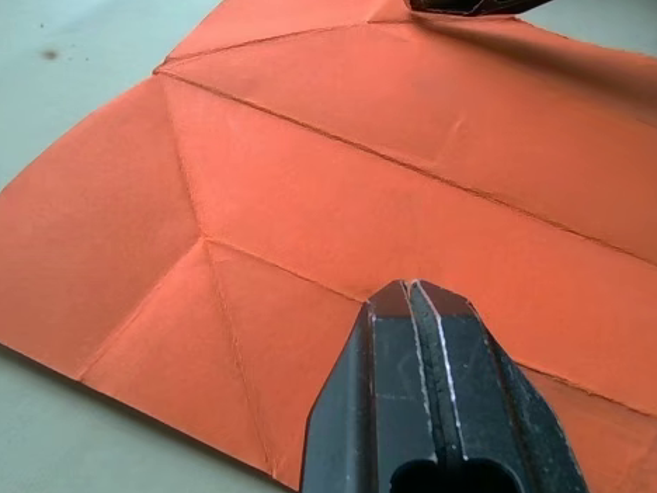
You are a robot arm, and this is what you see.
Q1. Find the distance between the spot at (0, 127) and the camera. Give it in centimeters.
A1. Looks like 12 cm.

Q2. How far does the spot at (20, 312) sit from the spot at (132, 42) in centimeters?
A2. The distance is about 8 cm.

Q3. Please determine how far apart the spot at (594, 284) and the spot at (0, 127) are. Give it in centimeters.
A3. I get 13 cm.

